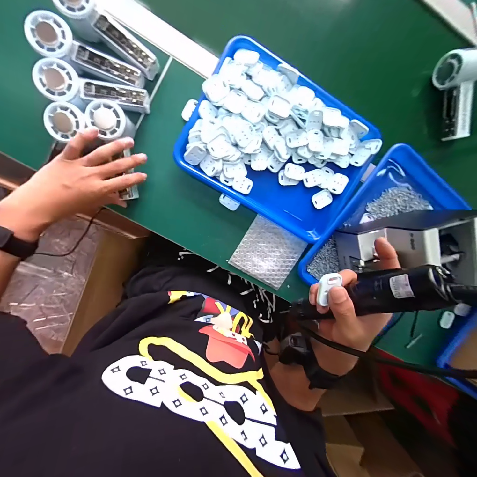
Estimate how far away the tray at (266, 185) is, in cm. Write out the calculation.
Opposite edges: (196, 108), (352, 195)
Real size ≈ 33.5 cm
Size in pixels = sqrt((352 - 196)^2 + (195 - 108)^2) = 179 px
Focal length ≈ 210 px
Depth = focal length * real size / size in pixels = 210 * 33.5 / 179 = 39.3 cm
